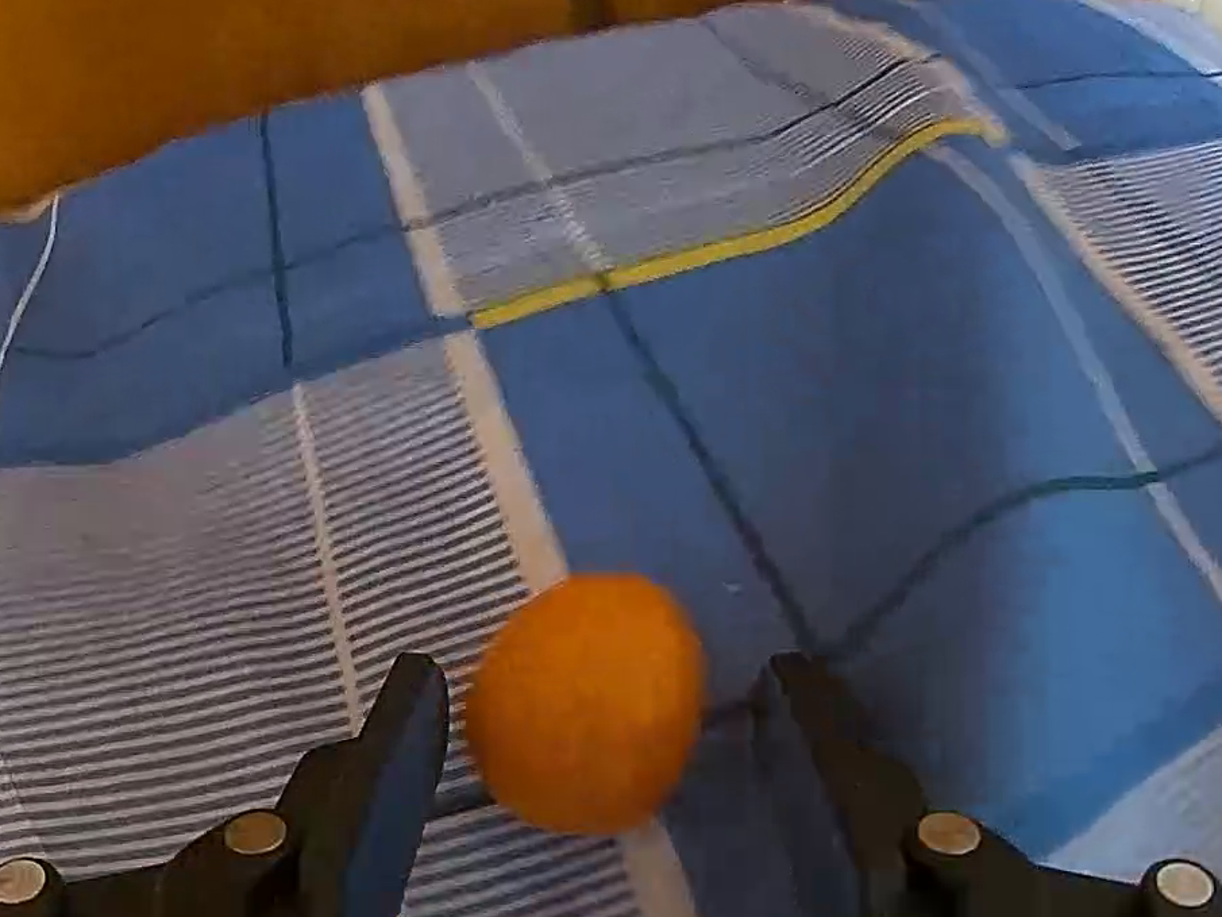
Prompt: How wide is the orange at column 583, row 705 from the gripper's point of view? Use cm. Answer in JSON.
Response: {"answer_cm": 3.2}

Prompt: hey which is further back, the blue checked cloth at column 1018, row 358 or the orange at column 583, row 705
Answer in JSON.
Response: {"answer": "blue checked cloth"}

